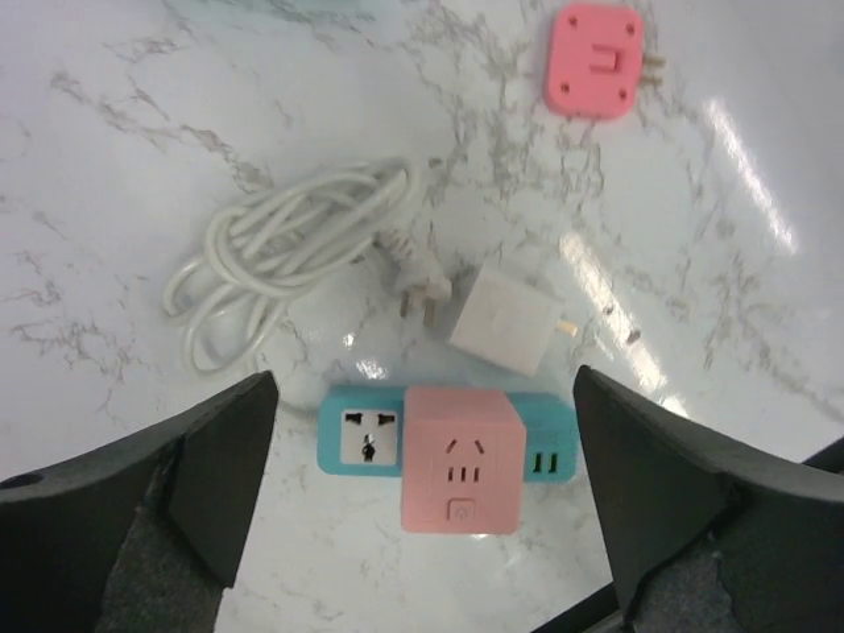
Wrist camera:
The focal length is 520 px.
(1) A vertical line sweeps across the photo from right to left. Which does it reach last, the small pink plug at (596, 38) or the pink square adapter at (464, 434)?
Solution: the pink square adapter
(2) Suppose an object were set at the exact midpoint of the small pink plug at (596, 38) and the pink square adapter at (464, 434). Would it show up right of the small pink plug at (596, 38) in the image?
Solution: no
